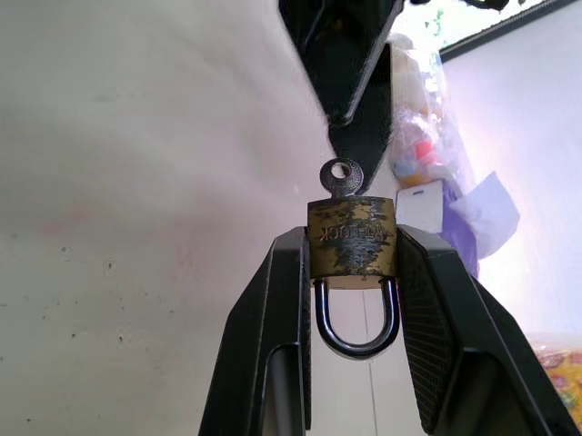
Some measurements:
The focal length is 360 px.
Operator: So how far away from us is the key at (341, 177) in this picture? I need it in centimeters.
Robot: 10.9 centimeters
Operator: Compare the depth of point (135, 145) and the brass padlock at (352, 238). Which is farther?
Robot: point (135, 145)
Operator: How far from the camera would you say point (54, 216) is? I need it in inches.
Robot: 4.9 inches
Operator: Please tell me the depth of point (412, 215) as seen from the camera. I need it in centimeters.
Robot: 39.4 centimeters
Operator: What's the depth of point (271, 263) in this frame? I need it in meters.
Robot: 0.079 meters
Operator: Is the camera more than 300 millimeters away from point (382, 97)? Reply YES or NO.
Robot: NO
